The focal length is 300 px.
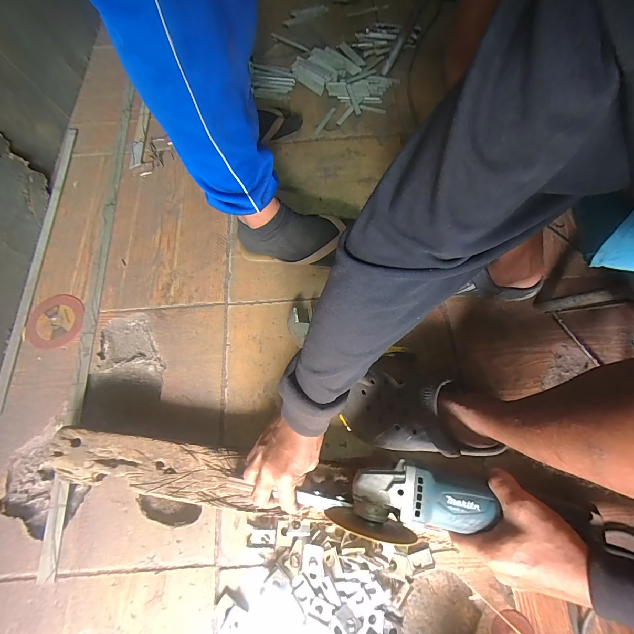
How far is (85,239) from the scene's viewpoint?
63.2 centimetres

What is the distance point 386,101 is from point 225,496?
0.907 m

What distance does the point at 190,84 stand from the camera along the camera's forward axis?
0.293 m

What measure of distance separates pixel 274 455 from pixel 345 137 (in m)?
0.704

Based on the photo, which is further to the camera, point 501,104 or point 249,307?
point 249,307

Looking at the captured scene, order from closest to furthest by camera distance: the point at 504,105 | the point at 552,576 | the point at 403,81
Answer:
the point at 504,105, the point at 552,576, the point at 403,81

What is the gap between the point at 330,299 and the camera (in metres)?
0.273

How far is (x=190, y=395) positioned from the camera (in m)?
0.514

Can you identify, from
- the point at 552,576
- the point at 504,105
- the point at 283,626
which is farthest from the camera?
the point at 283,626

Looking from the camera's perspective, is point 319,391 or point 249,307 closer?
point 319,391

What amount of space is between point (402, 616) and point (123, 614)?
1.246ft

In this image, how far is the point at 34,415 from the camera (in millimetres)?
515

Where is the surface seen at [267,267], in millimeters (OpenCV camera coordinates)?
(-96, -96, 593)

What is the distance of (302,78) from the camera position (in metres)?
0.795

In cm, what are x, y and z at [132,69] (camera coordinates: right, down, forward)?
(-17.8, -23.9, 29.3)

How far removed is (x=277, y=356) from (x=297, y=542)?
0.273m

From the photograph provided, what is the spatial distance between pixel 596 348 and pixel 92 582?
87.4cm

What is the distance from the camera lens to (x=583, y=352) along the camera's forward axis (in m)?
0.527

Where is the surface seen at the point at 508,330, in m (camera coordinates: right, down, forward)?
(0.348, 0.025, 0.552)

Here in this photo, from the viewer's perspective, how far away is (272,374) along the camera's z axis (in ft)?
1.713

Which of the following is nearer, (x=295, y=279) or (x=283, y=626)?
(x=283, y=626)

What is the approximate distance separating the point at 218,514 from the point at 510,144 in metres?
0.542

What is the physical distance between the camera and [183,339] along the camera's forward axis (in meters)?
0.550
